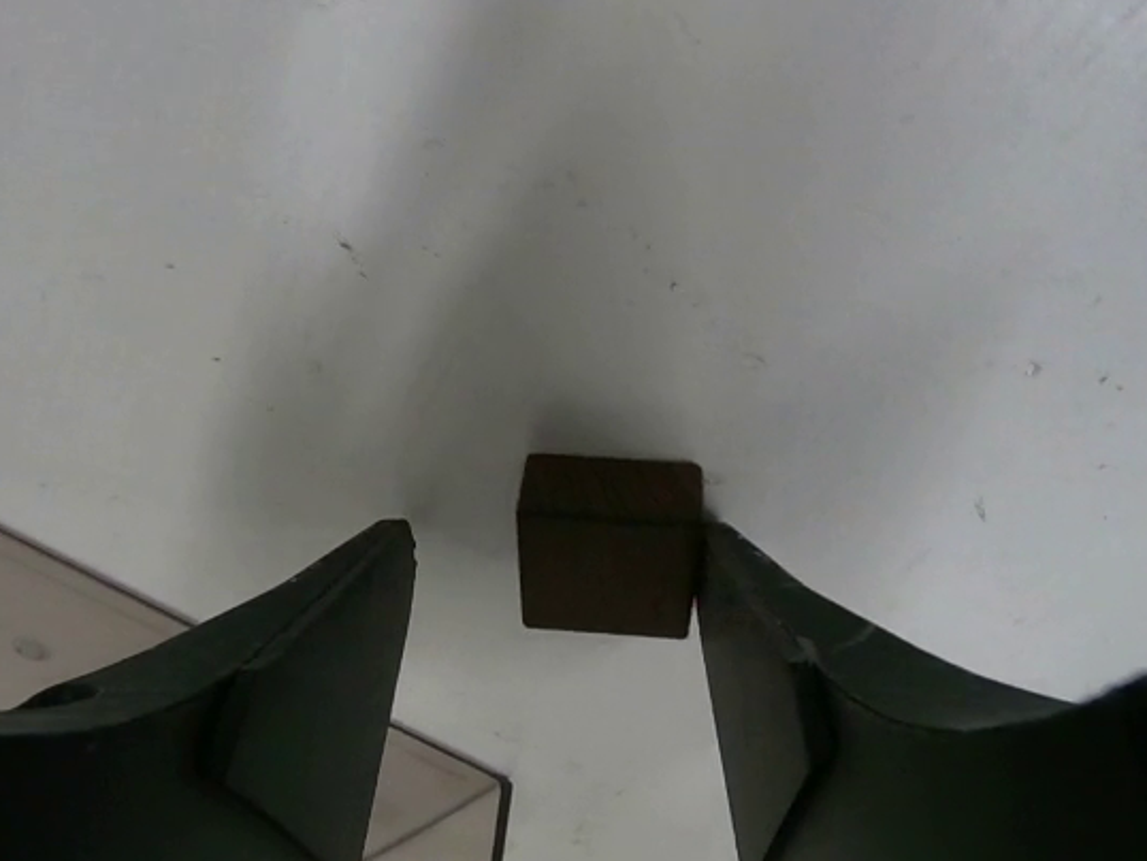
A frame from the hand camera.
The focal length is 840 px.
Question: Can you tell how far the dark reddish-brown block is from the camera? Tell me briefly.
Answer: The camera is separated from the dark reddish-brown block by 5.2 inches.

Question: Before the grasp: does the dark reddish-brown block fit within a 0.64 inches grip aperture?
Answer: nope

